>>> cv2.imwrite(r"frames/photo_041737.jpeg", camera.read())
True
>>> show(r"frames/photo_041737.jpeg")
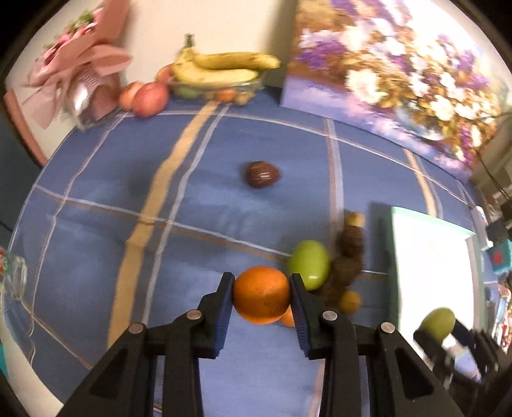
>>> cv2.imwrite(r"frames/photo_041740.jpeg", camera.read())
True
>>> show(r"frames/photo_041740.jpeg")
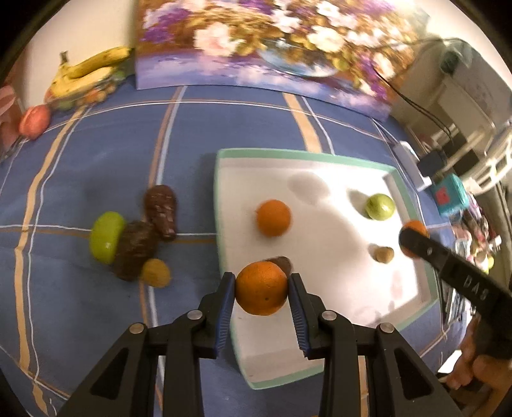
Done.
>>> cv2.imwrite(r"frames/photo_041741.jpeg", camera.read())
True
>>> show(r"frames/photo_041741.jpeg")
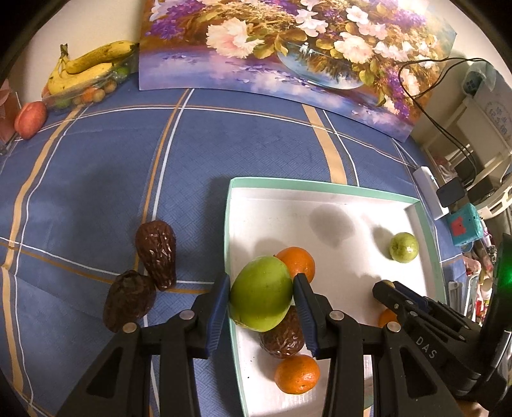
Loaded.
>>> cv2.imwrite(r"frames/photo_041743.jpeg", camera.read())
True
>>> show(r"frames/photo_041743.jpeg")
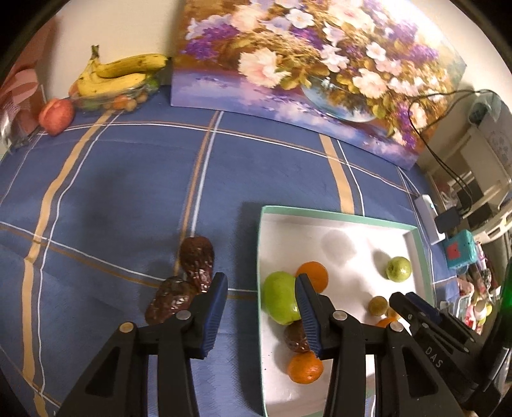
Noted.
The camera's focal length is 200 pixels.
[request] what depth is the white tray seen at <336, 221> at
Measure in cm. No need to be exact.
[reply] 24 centimeters
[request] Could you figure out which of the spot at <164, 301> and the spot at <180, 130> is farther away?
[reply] the spot at <180, 130>
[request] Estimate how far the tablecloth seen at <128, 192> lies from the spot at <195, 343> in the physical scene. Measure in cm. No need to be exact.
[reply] 21 centimeters
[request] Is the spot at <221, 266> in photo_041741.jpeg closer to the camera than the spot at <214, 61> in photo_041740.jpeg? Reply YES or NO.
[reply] YES
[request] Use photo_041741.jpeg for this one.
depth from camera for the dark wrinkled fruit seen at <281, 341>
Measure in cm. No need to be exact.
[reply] 12 centimeters
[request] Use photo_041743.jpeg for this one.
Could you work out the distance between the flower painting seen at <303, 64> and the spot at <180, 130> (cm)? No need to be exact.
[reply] 23 centimeters
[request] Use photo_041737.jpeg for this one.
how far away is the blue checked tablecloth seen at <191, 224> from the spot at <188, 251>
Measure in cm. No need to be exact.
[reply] 3 centimeters
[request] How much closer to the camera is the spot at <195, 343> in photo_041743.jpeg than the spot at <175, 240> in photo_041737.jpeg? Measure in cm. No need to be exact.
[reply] 14 centimeters
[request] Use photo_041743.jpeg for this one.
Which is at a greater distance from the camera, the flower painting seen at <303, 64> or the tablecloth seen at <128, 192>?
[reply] the flower painting
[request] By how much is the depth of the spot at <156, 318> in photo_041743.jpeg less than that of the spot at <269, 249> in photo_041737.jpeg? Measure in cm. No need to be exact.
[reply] 7 centimeters
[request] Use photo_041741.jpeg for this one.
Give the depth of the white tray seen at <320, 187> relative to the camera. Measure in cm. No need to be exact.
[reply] 19 centimeters
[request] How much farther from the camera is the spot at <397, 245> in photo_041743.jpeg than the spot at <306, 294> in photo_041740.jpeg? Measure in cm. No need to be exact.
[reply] 18 centimeters
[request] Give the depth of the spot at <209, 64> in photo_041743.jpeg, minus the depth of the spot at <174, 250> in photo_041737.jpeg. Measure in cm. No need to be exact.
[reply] 4 centimeters
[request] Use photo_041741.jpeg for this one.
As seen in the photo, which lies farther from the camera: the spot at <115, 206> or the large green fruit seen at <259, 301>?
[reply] the spot at <115, 206>
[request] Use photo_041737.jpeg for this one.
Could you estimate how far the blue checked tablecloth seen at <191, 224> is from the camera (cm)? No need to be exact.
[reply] 21 centimeters
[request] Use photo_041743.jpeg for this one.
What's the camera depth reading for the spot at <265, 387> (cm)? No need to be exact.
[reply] 15 centimeters
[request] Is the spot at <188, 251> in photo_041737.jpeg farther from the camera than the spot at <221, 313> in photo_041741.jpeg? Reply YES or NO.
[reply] YES
